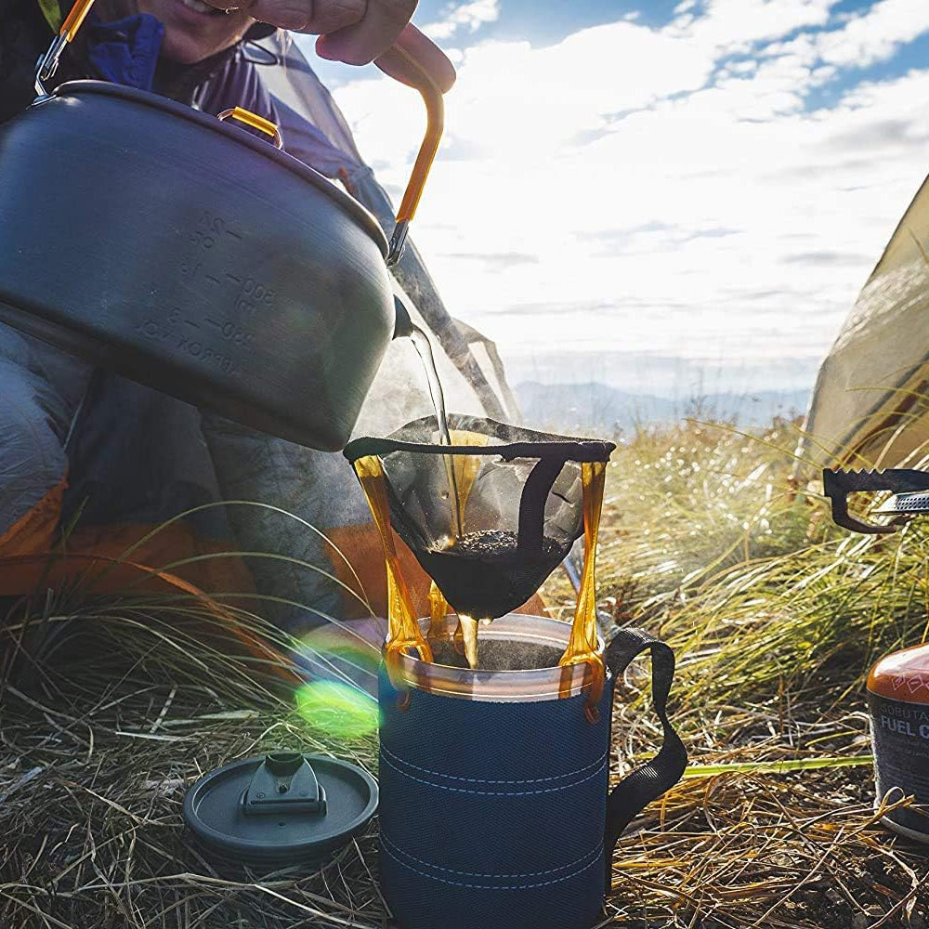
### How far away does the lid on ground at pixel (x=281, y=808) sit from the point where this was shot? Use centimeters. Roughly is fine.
66cm

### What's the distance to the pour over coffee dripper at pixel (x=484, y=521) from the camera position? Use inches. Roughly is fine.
25in

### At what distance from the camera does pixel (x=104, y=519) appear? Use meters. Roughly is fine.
0.89m

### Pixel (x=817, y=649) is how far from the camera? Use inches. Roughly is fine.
36in

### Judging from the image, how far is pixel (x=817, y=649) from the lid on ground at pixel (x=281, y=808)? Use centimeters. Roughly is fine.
41cm

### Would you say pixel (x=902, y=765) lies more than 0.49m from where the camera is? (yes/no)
Yes

